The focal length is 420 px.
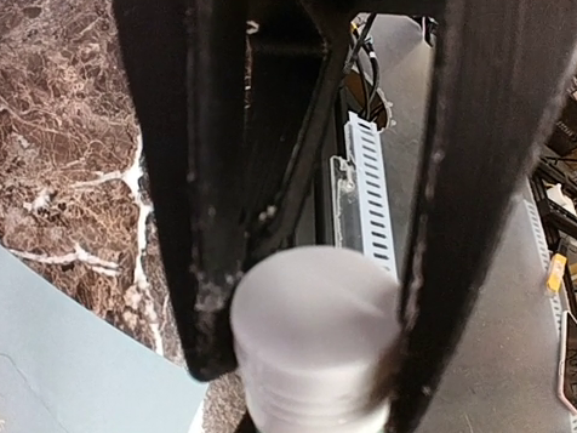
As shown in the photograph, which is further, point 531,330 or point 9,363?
point 531,330

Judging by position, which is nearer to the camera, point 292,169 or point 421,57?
point 292,169

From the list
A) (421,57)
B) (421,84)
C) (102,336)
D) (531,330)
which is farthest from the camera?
(421,57)

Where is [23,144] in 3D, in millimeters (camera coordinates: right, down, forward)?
(-177, -45, 237)

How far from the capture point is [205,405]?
0.234 meters

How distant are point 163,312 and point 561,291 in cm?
60.0

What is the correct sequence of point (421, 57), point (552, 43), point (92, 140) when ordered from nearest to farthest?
point (552, 43) < point (92, 140) < point (421, 57)

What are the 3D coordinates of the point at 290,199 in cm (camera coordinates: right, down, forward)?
(0.0, -0.3, 7.0)

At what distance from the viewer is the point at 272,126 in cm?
7.4

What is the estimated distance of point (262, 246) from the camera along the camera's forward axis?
0.066 meters

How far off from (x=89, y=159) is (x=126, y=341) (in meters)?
0.123

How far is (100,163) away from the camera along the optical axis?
0.867ft

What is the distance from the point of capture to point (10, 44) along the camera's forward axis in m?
0.254

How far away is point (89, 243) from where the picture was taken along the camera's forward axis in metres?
0.239

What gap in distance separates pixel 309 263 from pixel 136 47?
37 mm

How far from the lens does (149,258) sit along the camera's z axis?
0.257 meters

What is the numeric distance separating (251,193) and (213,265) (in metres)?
0.022

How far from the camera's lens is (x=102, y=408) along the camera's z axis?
0.658 feet

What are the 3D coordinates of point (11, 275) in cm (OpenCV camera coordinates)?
(-15.9, 3.6, 20.2)

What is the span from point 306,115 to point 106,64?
28.7 centimetres

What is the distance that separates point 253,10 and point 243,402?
0.784 feet

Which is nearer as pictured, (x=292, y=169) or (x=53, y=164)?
(x=292, y=169)

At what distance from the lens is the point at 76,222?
0.786 ft
